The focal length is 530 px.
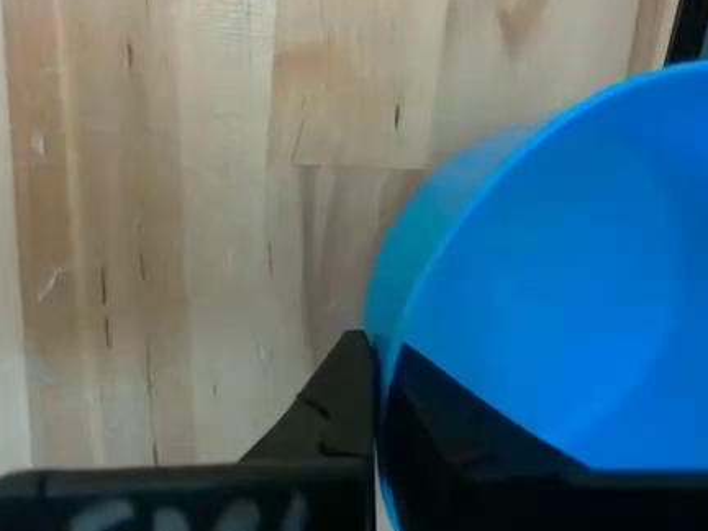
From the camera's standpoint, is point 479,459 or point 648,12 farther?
point 648,12

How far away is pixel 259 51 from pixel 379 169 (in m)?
0.039

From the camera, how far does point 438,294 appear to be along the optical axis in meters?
0.137

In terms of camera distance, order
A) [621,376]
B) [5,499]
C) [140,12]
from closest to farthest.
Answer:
[5,499] < [140,12] < [621,376]

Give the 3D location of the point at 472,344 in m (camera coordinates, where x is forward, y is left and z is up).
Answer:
(0.146, -0.032, -0.022)

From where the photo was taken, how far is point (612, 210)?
143 millimetres

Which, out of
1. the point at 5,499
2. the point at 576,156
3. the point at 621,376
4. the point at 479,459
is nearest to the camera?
the point at 5,499

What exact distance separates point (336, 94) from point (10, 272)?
72mm

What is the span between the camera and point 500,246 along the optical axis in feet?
0.458

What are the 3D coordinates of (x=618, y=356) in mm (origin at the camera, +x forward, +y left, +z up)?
(157, -77, -26)

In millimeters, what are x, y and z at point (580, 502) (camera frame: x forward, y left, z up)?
(38, -16, -17)

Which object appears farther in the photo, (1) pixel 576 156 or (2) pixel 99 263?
(1) pixel 576 156

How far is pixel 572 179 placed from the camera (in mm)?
136

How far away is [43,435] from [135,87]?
0.222 feet

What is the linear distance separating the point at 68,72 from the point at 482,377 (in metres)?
0.122

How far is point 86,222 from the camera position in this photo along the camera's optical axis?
0.093 meters

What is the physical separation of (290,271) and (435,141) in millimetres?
48

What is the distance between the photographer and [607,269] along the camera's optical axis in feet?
0.494

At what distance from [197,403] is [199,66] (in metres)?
0.070

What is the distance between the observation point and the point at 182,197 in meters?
0.101

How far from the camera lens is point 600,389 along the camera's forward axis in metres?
0.158

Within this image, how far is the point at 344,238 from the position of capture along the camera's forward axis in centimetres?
12.5

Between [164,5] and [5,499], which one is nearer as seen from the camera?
[5,499]
